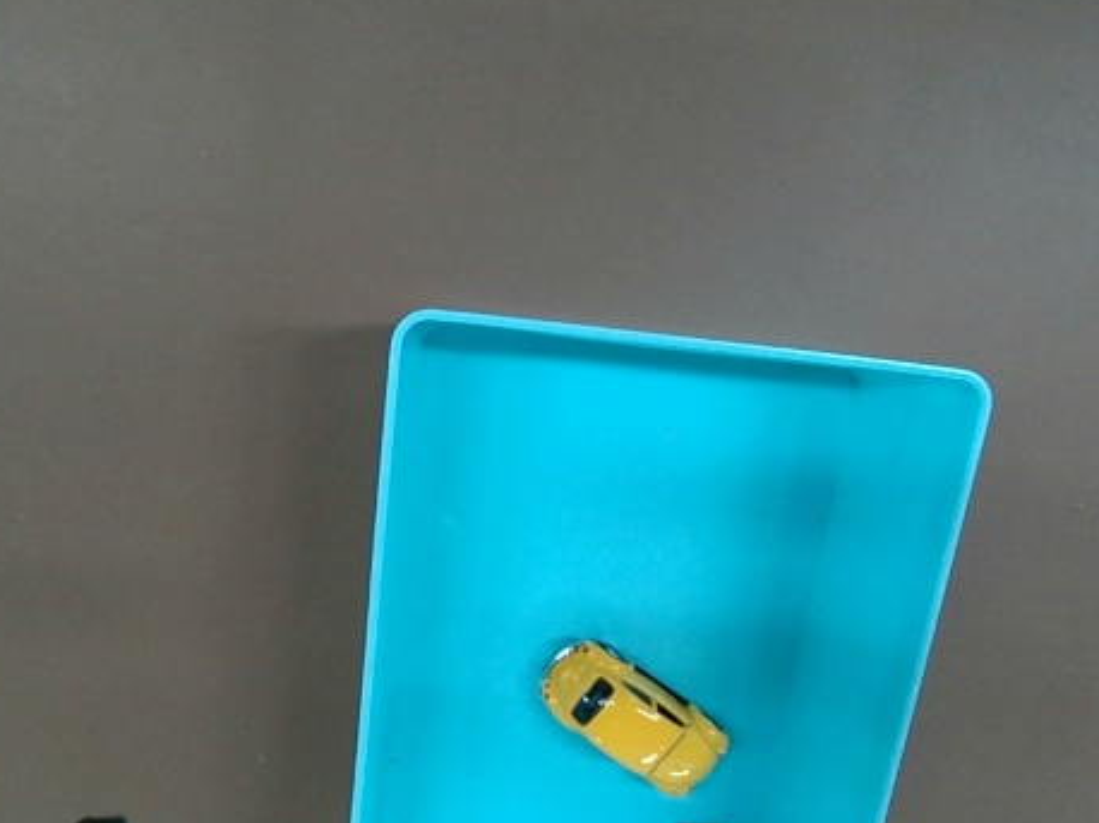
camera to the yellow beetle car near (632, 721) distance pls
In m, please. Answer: 0.479 metres
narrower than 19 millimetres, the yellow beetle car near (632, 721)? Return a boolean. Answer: false
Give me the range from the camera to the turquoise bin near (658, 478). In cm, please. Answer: 48.2 centimetres
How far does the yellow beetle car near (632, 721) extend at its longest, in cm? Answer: 10.2 centimetres
